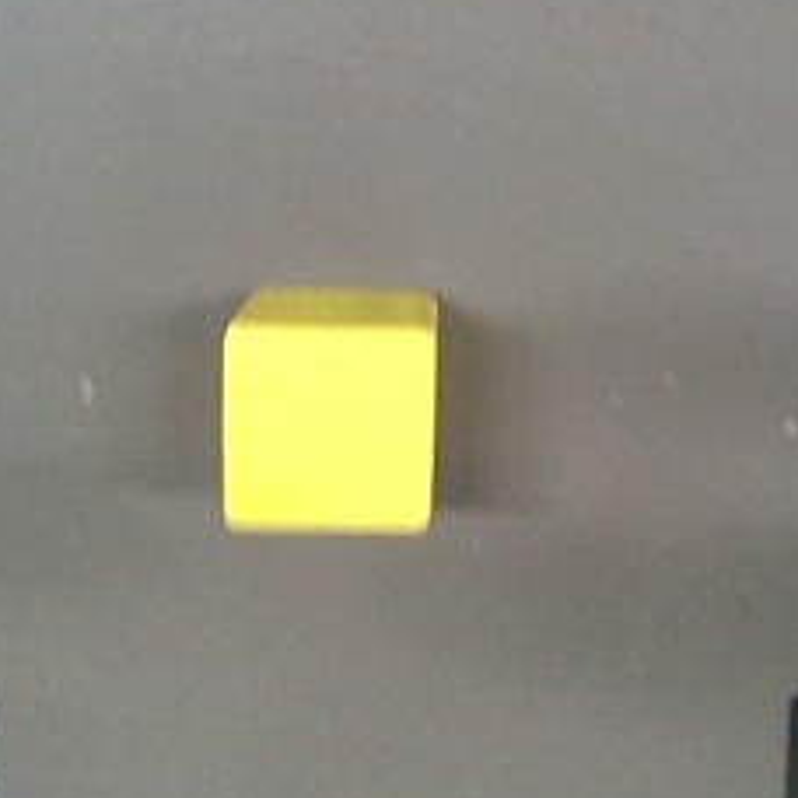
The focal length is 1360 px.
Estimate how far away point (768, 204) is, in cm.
36.0
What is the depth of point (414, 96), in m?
0.356
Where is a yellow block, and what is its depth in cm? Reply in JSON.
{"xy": [330, 369], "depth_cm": 31.6}
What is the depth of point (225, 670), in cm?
38.0
